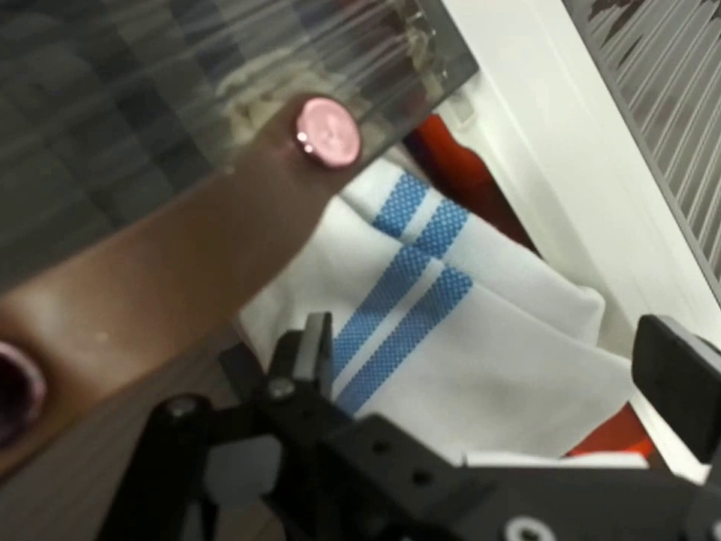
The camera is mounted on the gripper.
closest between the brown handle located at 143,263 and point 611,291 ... brown handle located at 143,263
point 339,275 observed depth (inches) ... 7
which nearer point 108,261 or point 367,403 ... point 108,261
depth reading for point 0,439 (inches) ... 3
